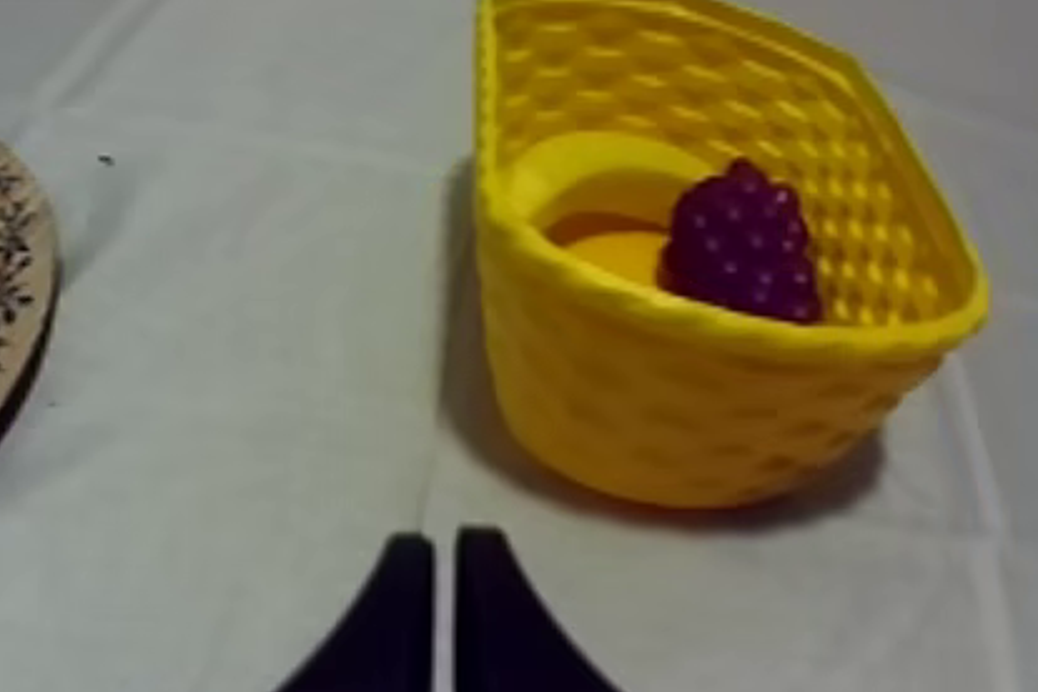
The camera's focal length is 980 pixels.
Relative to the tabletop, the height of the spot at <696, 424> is 6 centimetres.
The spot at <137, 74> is 0 centimetres above the tabletop.
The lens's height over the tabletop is 27 centimetres.
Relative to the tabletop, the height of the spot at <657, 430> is 5 centimetres.
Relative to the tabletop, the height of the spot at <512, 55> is 8 centimetres.
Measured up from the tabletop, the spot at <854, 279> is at 4 centimetres.
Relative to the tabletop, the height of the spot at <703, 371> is 8 centimetres.
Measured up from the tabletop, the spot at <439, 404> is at 0 centimetres.
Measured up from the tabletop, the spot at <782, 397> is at 8 centimetres.
